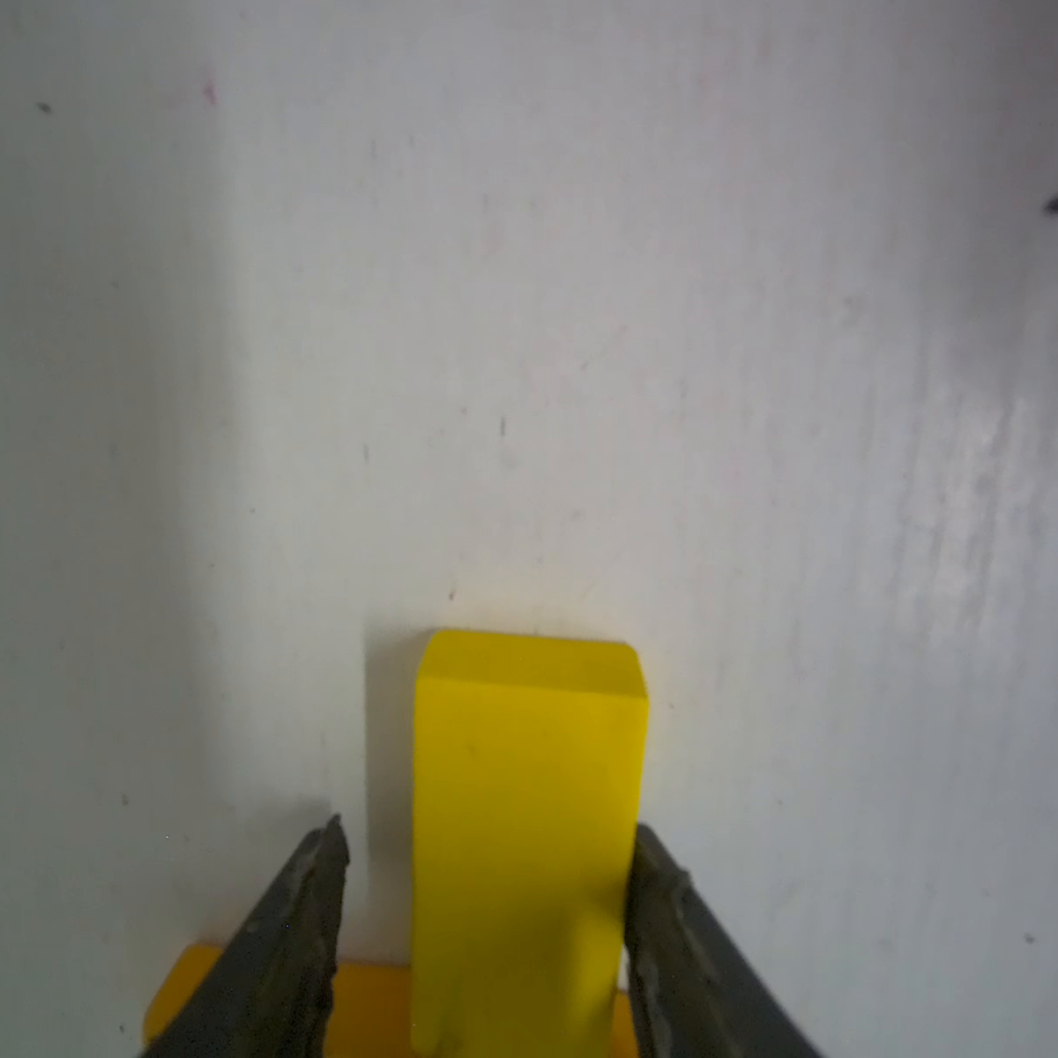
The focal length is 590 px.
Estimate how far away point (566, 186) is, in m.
0.072
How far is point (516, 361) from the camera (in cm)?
7.8
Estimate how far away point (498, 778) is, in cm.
7.8
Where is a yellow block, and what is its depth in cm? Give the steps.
Location: (527, 711)
Endpoints: (413, 843), (632, 847)
Apparent size = √((632 - 413)² + (847 - 843)²) = 219 px
True size ≈ 3.0 cm
Distance from the camera = focal length × true size / apparent size = 590 × 3.0 / 219 = 8.1 cm
